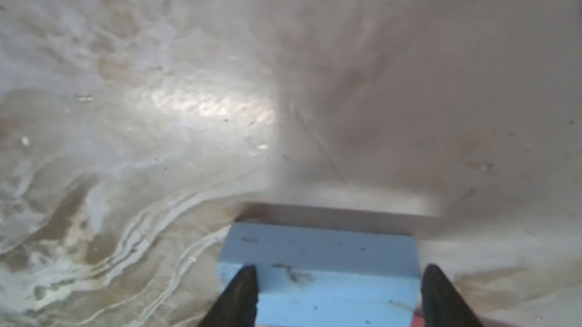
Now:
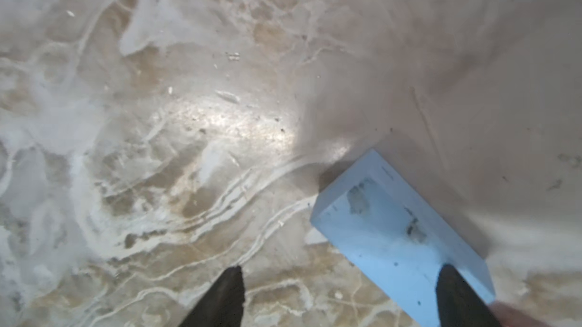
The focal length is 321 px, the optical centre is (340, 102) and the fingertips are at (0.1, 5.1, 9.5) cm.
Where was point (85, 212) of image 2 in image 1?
out of view
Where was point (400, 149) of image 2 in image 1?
[298, 175]
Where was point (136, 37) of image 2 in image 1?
out of view
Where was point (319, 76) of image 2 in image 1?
[189, 109]
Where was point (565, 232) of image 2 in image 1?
[486, 234]
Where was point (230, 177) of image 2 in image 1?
[124, 222]
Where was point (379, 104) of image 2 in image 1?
[265, 132]
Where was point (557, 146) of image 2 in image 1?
[464, 155]
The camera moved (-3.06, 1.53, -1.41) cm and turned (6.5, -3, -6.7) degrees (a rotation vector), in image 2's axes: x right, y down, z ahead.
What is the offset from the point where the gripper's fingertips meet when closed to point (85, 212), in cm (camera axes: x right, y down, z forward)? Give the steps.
Same point in image 1: out of view, so can't triangulate
Depth ≈ 14.0 cm
Right of the camera ≈ -11.2 cm
Down from the camera ≈ 4.5 cm
Offset = (right, down, depth) - fingertips = (-11.2, 4.5, 14.0) - (0.1, 5.1, 9.5) = (-11.3, -0.6, 4.5) cm
Is that point where the fingertips would close? no
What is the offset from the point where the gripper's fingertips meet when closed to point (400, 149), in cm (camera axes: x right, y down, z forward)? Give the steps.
Same point in image 1: (298, 175)
Lens distortion: small
Without the rotation = (298, 175) rotated by (-6.5, 3, 6.7) degrees = (303, 209)
Parallax in x = 303 - 400 = -97 px
Pixels from centre = 303 - 340 = -37 px
Depth = (focal length * move right - pixels from centre * move ahead) / parallax = (321 * (-3.06) - (-37) * (-1.41)) / (-97) = (-982.26 - 52.17) / (-97) = -1034.43 / (-97) = 10.7 cm
Right of the camera = (x - centre x) * depth / focal length = (400 - 340) * 10.7 / 321 = 2.0 cm
Down from the camera = (y - centre y) * depth / focal length = (149 - 102) * 10.7 / 321 = 1.6 cm
Offset = (right, down, depth) - fingertips = (2.0, 1.6, 10.7) - (0.1, 5.1, 9.5) = (1.9, -3.5, 1.2) cm
Is that point where the fingertips would close? no
